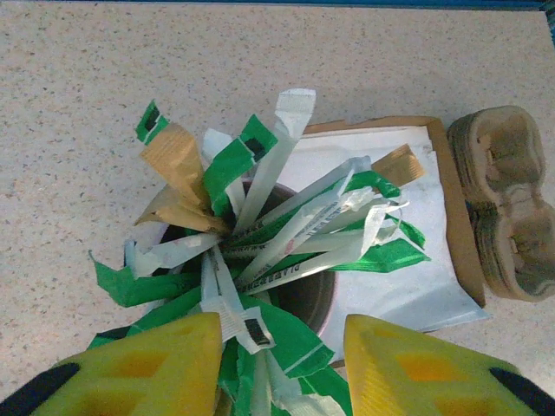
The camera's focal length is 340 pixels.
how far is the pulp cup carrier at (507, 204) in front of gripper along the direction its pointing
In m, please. 0.264 metres.
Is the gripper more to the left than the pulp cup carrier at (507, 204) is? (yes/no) Yes.
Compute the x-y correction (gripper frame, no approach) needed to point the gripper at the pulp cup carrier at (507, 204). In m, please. 0.246 metres to the right, 0.090 metres down.
